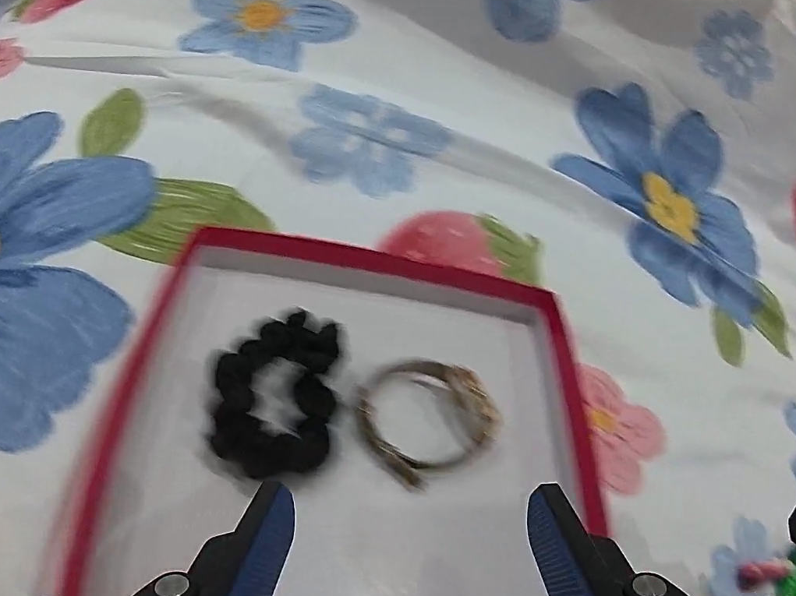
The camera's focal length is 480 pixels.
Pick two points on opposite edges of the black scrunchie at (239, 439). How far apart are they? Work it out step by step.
True size ≈ 5.2 cm
Opposite edges: (217, 389), (337, 400)
Apparent size = sqrt((337 - 217)^2 + (400 - 389)^2) = 121 px
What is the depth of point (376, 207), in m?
0.31
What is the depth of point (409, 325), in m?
0.26
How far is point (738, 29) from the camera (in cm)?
32.7
